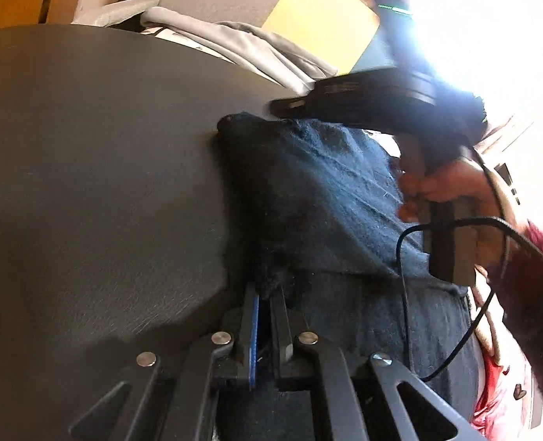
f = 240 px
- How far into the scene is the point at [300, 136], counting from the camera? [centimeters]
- 21.4 cm
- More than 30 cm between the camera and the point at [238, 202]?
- Nope
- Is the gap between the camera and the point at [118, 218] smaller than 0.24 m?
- Yep
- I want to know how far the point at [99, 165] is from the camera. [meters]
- 0.113 m
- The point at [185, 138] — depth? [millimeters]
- 164 mm
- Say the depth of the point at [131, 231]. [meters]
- 0.107 m
